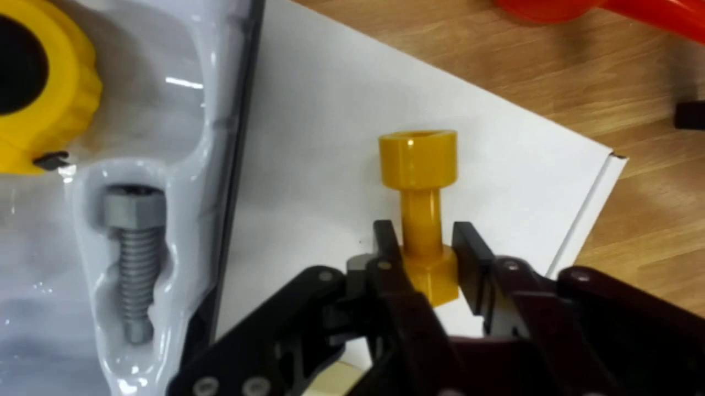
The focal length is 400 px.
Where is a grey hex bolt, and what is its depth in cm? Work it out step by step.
Location: (137, 259)
Opposite edges: (133, 184), (140, 344)
Size in pixels = √((140 - 133)² + (344 - 184)²) = 160 px
True size ≈ 5.3 cm
Distance from the camera = focal length × true size / size in pixels = 400 × 5.3 / 160 = 13.2 cm
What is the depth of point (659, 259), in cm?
34.5
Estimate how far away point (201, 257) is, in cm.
12.9
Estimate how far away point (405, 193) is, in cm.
15.9
